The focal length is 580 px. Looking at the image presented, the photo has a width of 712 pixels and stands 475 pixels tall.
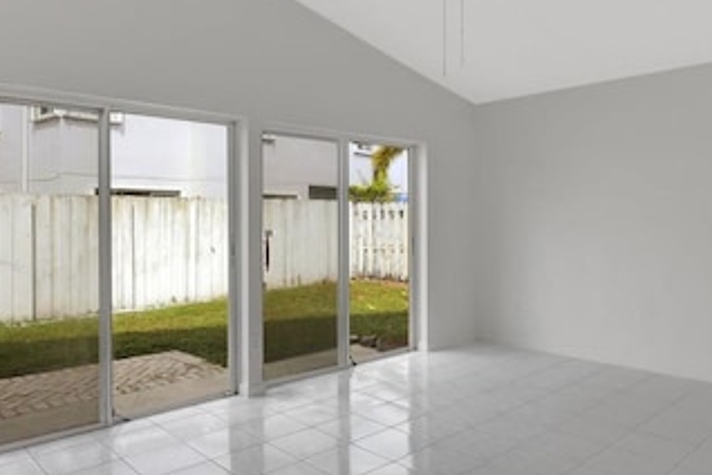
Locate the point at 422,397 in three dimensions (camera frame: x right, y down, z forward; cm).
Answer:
(49, 119, 438)

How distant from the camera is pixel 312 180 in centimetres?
497

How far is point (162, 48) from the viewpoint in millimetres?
3833

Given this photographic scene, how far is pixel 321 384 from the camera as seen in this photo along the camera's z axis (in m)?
4.74

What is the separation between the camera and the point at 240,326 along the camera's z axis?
4469 millimetres

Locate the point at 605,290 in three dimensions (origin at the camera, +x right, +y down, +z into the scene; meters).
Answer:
(2.27, 0.47, 5.30)

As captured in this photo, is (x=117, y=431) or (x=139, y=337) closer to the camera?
(x=117, y=431)

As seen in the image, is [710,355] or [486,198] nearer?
[710,355]

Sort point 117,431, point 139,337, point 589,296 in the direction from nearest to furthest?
1. point 117,431
2. point 139,337
3. point 589,296

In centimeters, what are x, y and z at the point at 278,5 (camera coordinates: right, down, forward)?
(-61, -182, 442)

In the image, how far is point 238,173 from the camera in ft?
14.5

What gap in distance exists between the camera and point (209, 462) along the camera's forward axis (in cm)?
327

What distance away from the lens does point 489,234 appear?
615 centimetres

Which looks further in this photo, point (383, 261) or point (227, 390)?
point (383, 261)

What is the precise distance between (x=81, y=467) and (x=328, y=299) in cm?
242

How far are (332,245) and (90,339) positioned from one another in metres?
2.13

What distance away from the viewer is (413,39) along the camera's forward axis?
485cm

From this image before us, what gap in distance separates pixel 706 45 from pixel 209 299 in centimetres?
427

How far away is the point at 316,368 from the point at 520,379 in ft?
5.62

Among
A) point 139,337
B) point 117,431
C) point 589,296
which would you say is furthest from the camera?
point 589,296

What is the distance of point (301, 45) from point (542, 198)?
2.78 m

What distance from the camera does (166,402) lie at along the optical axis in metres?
4.17

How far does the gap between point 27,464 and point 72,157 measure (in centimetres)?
182
